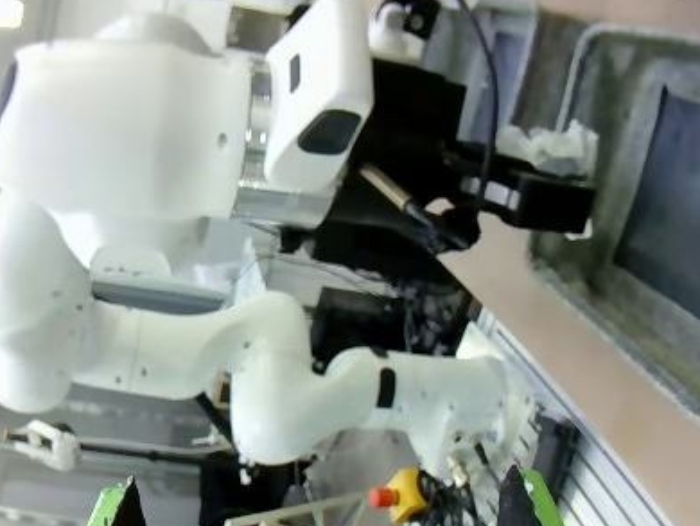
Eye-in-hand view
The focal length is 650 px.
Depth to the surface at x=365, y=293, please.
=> It's about 3.190m away.
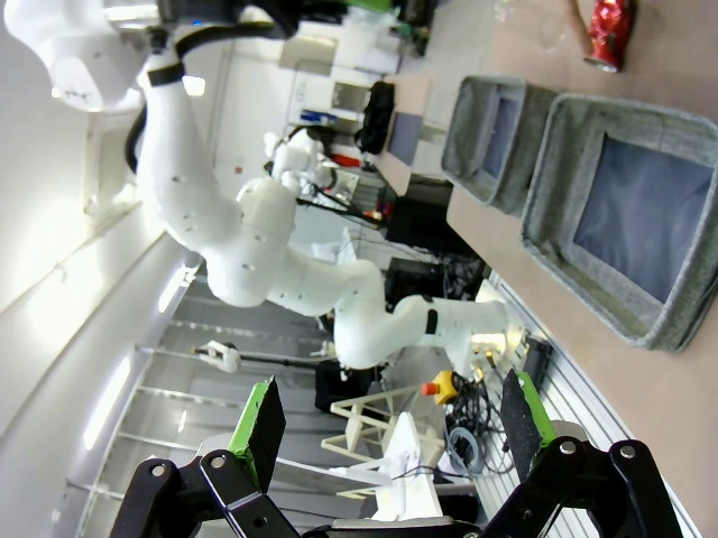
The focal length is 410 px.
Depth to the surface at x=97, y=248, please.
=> It's about 2.447m away.
